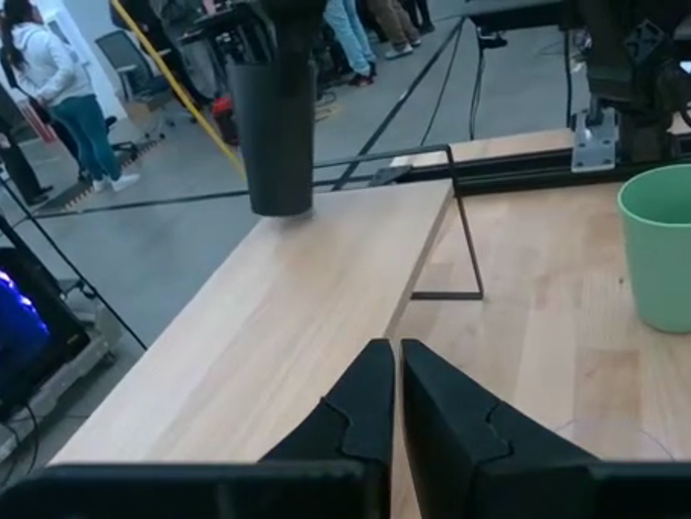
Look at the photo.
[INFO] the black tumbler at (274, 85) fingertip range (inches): 13.0
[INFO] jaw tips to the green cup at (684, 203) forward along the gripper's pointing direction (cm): 29.8
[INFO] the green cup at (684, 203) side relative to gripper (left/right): right
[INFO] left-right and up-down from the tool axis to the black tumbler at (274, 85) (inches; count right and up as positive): -2.8, 2.6
